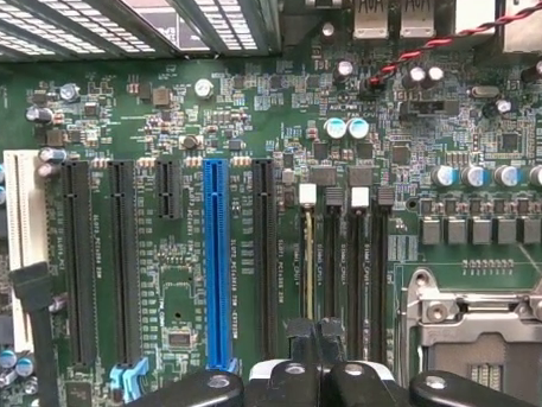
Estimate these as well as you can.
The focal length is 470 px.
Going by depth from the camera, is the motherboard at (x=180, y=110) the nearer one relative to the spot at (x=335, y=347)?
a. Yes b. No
b
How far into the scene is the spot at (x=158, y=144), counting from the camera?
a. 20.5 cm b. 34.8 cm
a
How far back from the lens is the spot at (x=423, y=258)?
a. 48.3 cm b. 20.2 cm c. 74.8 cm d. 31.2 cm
b
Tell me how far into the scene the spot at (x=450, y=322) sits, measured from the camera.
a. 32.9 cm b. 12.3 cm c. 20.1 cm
c
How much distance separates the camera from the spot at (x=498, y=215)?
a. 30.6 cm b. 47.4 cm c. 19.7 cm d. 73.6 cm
c
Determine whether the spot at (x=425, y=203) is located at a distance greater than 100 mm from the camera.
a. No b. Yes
b
